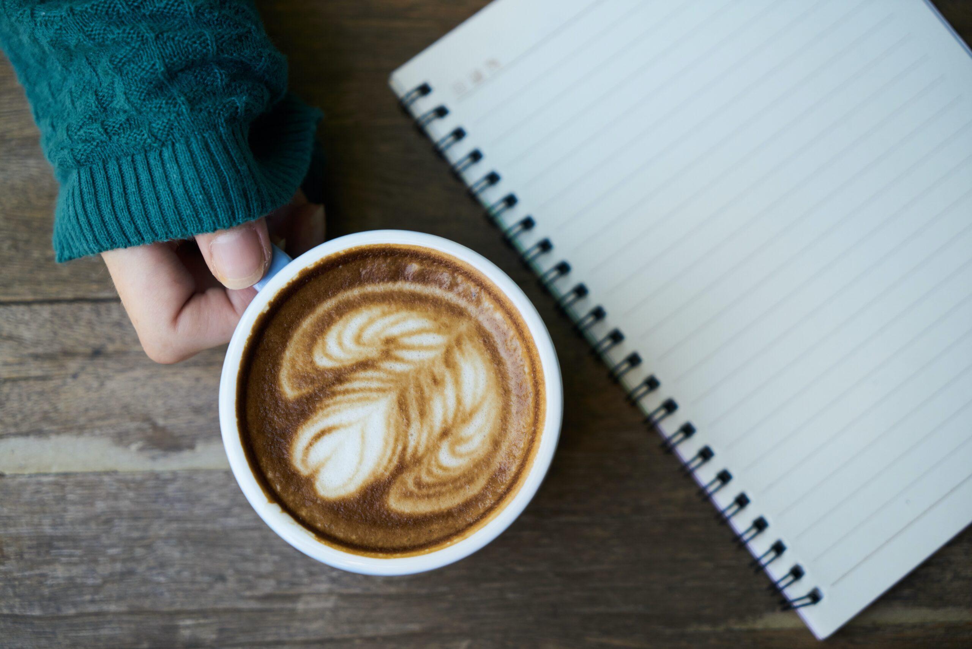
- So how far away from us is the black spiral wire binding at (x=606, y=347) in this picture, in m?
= 0.242
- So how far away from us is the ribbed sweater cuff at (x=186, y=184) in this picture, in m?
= 0.180
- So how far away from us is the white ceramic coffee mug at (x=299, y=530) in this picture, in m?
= 0.186
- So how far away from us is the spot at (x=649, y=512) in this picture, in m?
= 0.246
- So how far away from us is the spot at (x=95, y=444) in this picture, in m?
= 0.243
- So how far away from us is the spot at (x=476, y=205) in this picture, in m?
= 0.250
